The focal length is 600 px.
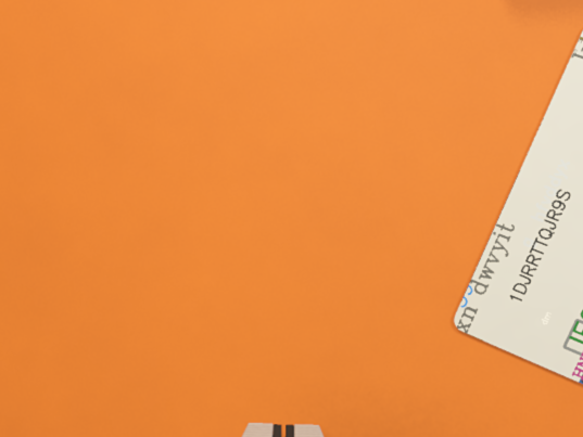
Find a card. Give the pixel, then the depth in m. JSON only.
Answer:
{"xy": [571, 230], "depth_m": 0.153}

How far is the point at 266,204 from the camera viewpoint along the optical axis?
17.0 centimetres

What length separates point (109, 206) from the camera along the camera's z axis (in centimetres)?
17.9

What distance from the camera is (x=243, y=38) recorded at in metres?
0.169

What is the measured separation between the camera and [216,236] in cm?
17.3

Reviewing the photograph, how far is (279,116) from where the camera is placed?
16.8 cm

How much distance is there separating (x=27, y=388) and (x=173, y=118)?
0.097m

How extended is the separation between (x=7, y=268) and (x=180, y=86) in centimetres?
8.0

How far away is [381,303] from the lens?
0.164 metres

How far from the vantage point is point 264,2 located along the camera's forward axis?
0.551 ft

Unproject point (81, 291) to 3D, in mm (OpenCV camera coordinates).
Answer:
(-64, 22, 182)

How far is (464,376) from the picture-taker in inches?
6.32

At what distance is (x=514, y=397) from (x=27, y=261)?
14.8 centimetres

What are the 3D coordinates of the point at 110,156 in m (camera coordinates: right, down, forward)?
(-0.054, -0.019, 0.178)
